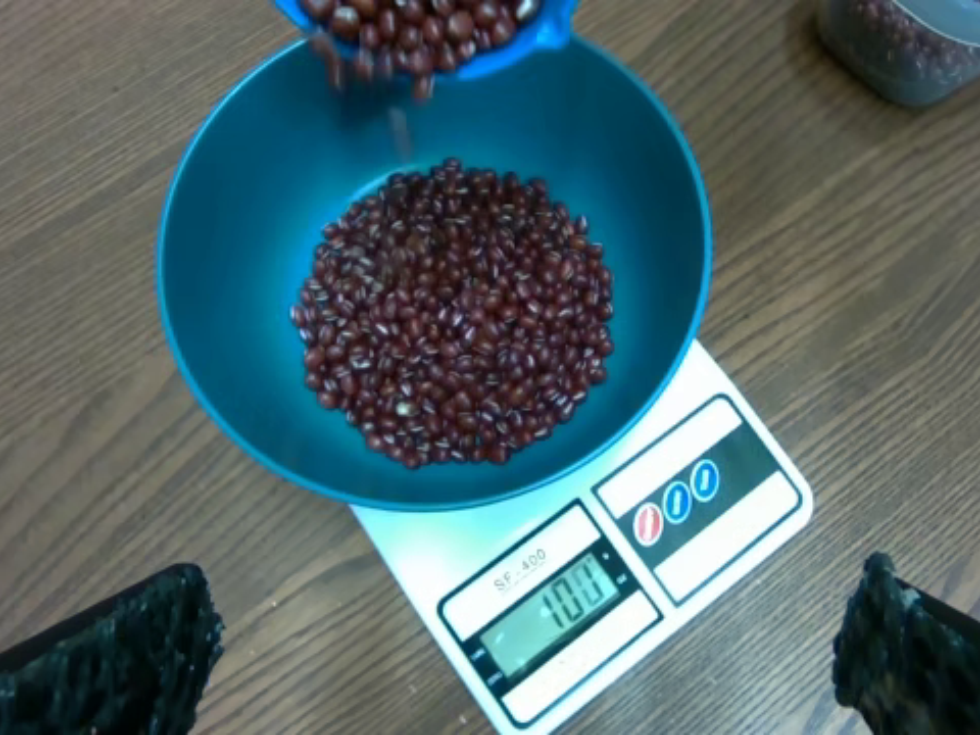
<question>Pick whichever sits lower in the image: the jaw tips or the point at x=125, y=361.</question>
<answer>the jaw tips</answer>
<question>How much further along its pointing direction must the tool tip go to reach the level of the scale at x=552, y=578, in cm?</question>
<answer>12.1 cm</answer>
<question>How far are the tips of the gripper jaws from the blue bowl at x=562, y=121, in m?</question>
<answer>0.201 m</answer>
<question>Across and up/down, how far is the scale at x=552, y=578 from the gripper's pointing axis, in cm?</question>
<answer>right 0.6 cm / down 11.1 cm</answer>
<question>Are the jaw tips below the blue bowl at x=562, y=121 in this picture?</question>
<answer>yes</answer>
